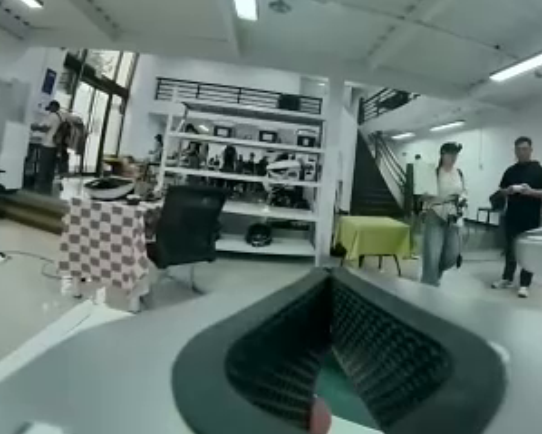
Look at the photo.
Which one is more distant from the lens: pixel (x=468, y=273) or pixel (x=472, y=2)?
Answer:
pixel (x=468, y=273)
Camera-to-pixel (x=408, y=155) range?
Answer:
~18.1 feet
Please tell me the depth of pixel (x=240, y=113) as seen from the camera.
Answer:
~11.3 feet
